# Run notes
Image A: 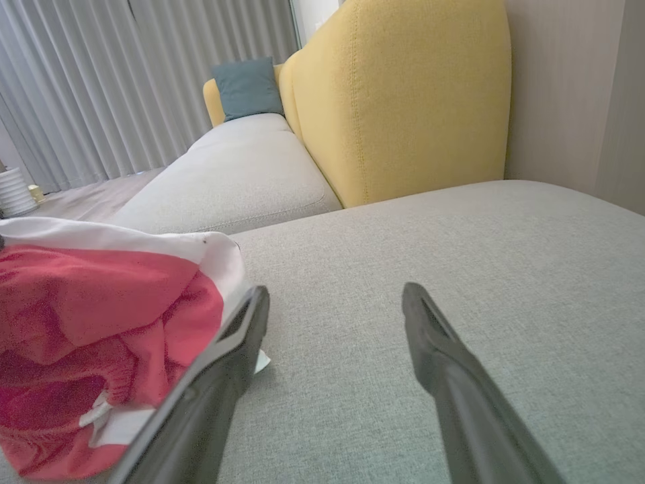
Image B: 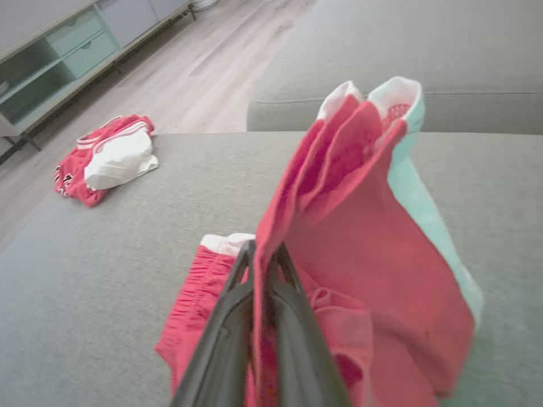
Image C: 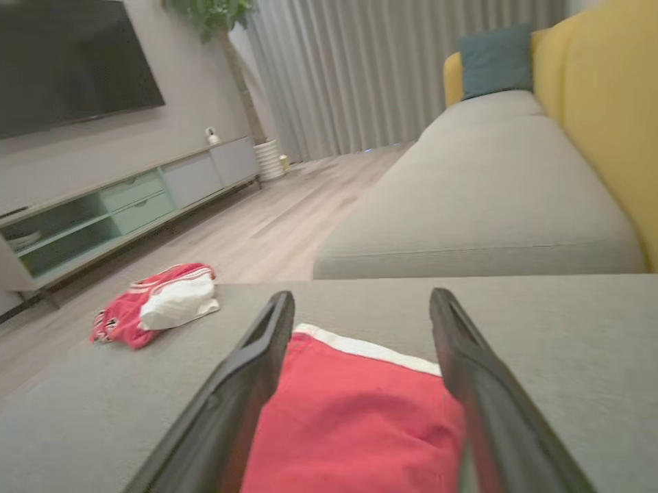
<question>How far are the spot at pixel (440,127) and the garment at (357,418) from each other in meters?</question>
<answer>approx. 1.624 metres</answer>
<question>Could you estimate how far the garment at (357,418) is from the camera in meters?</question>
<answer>approx. 0.191 metres</answer>
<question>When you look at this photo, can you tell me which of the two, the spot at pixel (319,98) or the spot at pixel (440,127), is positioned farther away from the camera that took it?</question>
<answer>the spot at pixel (319,98)</answer>
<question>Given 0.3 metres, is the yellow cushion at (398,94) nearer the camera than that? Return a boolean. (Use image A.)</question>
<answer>false</answer>
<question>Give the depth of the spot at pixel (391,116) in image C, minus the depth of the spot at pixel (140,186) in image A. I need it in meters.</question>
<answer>0.686 metres</answer>
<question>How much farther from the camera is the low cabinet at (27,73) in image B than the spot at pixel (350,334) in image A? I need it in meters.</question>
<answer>1.530 metres</answer>
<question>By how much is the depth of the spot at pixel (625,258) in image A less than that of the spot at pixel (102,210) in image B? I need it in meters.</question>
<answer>0.101 metres</answer>
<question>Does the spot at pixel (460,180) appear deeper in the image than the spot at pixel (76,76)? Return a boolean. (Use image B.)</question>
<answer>false</answer>
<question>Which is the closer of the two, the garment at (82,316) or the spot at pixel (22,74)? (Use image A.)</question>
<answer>the garment at (82,316)</answer>
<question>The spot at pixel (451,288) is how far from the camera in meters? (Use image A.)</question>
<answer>approx. 0.272 metres</answer>
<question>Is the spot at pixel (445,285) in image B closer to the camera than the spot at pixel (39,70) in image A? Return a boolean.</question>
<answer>true</answer>
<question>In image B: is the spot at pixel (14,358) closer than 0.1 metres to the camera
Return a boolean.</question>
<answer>false</answer>
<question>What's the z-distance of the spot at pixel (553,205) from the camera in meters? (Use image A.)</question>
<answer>approx. 0.388 metres</answer>
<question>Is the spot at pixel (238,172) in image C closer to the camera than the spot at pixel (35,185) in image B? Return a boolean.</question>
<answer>false</answer>
